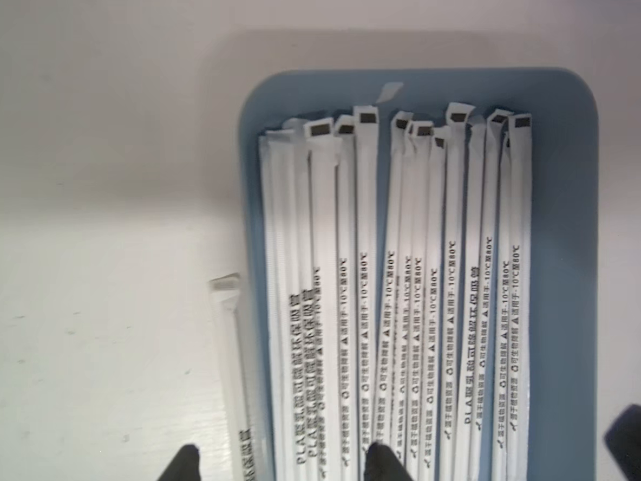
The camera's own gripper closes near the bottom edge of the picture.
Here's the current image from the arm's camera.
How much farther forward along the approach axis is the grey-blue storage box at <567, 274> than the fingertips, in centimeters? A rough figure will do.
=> 13 cm
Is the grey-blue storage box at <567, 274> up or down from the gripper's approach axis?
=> down
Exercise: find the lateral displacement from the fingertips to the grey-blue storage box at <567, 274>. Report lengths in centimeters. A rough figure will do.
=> right: 17 cm
